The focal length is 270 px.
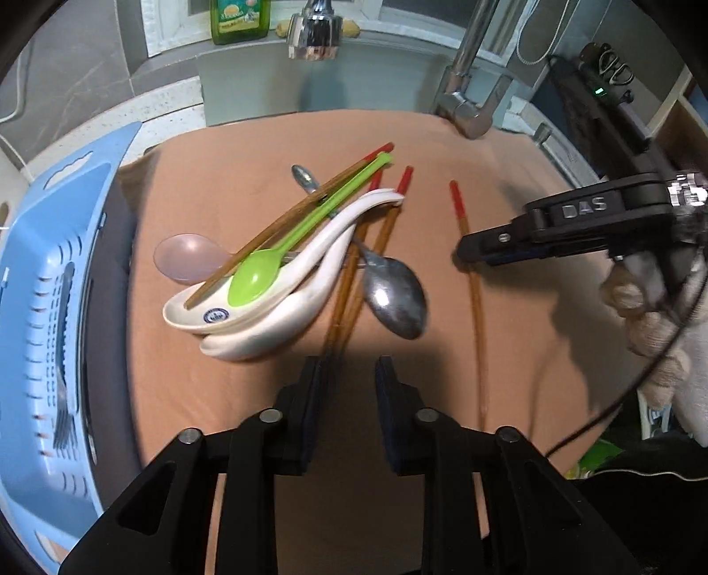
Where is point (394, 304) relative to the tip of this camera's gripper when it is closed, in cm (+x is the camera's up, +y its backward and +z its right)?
(2.9, -2.4, 2.6)

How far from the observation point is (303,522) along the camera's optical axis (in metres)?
0.110

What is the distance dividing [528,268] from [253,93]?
1.176ft

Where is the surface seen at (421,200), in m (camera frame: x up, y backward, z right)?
(0.078, -0.211, 0.060)

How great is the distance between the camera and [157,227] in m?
0.173

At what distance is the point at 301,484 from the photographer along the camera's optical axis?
12.0cm

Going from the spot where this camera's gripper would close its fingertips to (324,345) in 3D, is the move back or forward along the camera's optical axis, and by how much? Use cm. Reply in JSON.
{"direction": "forward", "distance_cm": 2.3}

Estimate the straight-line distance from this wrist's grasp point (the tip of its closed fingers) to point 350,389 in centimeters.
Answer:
2.4

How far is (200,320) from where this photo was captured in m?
0.132

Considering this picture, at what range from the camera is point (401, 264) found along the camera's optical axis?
165mm

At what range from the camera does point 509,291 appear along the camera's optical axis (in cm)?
18.9

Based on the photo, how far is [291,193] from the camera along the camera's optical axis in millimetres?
196

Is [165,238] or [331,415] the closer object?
[331,415]

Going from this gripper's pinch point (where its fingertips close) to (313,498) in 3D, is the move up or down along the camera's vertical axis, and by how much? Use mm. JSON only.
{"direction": "down", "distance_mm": 78}

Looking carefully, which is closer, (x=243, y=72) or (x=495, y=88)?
(x=495, y=88)

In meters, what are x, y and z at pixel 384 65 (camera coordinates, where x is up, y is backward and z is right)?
(0.298, -0.260, 0.045)

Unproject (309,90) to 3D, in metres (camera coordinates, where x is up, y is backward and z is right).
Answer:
(0.260, -0.272, -0.051)

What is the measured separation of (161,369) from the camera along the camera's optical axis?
135 mm

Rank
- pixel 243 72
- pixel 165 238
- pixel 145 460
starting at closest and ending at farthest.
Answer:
pixel 145 460, pixel 165 238, pixel 243 72

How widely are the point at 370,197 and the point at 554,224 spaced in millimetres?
115

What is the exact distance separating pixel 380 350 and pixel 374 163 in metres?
0.153

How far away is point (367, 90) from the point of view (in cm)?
29.2

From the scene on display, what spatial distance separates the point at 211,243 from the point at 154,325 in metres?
0.069

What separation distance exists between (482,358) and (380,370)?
0.098 m

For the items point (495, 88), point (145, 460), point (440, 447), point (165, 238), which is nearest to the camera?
point (440, 447)

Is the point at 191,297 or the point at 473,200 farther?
the point at 473,200

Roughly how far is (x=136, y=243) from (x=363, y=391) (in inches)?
8.05
